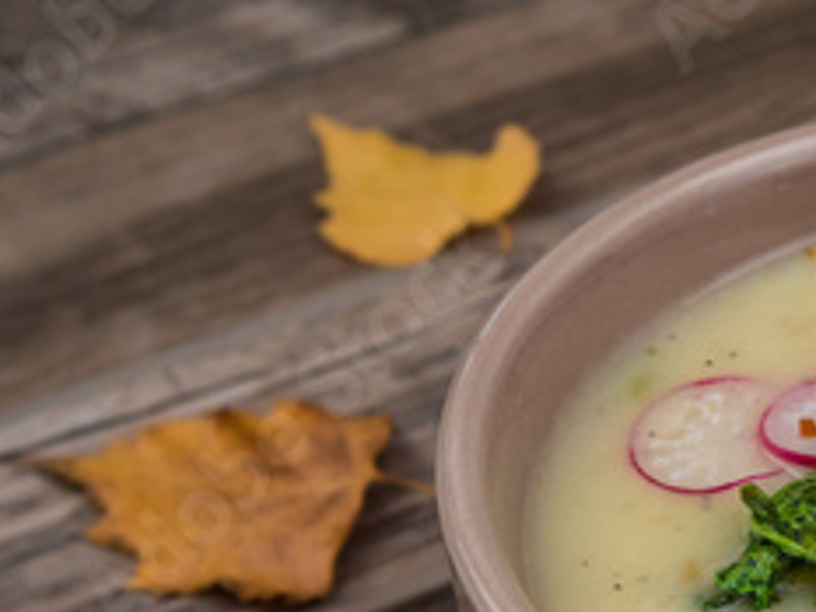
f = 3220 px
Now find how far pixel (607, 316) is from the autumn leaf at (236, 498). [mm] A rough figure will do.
About 91 millimetres.

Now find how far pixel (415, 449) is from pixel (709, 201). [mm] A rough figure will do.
About 94 millimetres.

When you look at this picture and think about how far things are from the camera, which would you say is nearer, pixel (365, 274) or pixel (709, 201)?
Pixel (709, 201).

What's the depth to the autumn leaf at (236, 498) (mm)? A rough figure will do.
About 497 millimetres.

